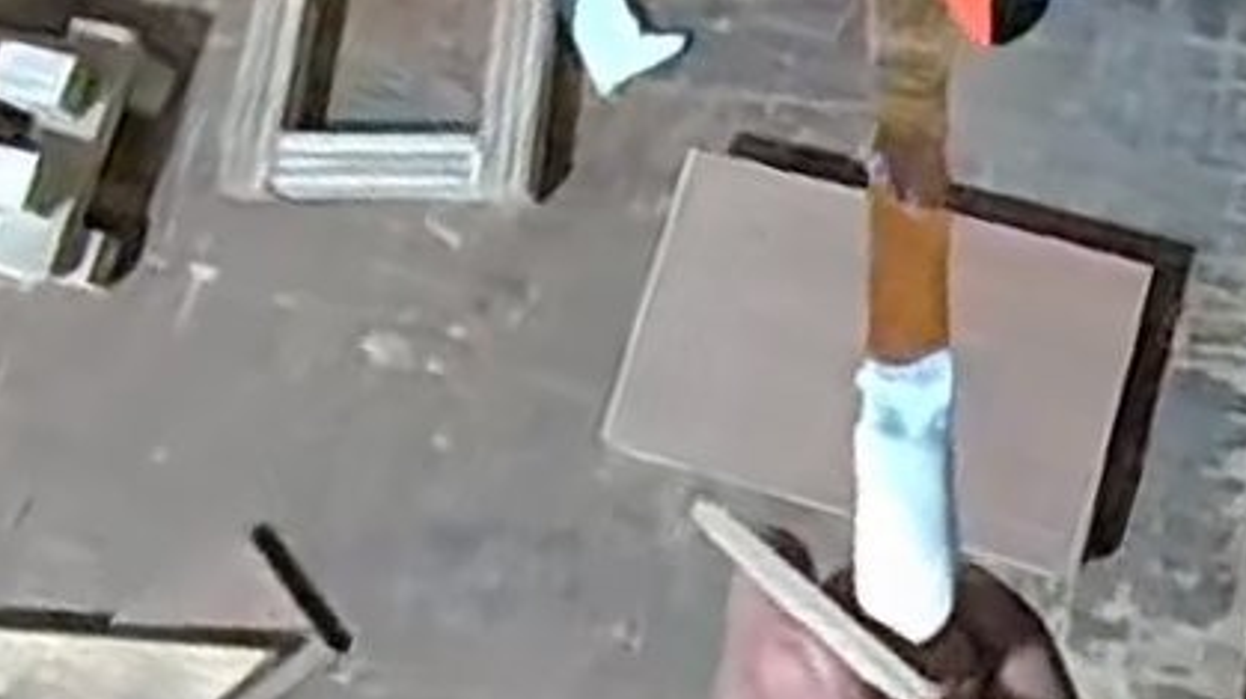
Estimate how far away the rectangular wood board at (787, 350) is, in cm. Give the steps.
Endpoints: (641, 294), (1119, 426)
Real size ≈ 15.6 cm
Size in the image = √((1119 − 641)² + (426 − 294)²) = 496 px
Focal length ≈ 2050 px
Distance = focal length × real size ÷ size in the image = 2050 × 15.6 ÷ 496 = 64.5 cm
